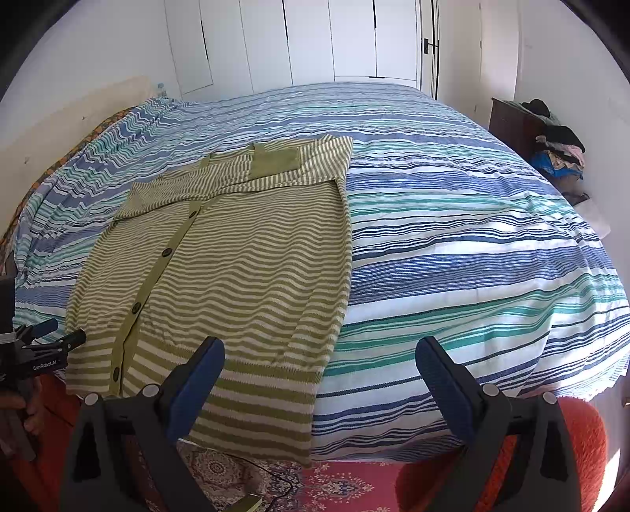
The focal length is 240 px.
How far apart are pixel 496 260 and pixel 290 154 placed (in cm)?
37.1

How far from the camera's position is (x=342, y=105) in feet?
2.353

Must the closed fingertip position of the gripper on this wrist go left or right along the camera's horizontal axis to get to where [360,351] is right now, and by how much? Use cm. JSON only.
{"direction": "right", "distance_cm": 2.8}

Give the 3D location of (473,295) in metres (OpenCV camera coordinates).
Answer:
(0.136, 0.021, 0.182)

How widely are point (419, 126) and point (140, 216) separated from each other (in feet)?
2.291

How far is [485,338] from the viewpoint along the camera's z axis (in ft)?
0.466

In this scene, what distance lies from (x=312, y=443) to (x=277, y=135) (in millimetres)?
601

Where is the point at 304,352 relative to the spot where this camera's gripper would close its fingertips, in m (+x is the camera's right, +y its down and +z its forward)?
(-0.011, 0.019, 0.030)

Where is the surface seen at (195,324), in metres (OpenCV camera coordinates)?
(-0.106, 0.046, 0.187)

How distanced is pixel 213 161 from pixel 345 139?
30.3cm

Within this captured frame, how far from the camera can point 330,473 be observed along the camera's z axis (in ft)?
1.440

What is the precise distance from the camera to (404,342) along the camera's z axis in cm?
15.9

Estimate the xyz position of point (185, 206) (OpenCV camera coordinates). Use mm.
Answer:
(-223, -107, 352)

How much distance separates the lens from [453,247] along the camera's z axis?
0.226 metres

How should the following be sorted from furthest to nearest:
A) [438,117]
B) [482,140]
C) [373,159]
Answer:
[438,117] → [482,140] → [373,159]

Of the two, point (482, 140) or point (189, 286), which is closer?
point (189, 286)

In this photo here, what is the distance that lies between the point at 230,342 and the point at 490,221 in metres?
0.317

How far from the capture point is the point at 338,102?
2.501ft

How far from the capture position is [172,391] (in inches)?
2.48

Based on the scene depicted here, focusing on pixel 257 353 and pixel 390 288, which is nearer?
pixel 257 353

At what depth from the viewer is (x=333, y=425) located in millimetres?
136

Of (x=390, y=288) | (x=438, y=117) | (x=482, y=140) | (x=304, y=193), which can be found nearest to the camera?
(x=390, y=288)

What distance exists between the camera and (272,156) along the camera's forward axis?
16.02 inches

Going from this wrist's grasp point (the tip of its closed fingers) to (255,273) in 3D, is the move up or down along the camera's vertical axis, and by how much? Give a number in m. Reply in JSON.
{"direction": "up", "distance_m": 0.035}

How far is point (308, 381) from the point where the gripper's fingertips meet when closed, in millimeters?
39

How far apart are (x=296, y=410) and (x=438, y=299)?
13.9cm

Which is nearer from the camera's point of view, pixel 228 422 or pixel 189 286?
pixel 228 422
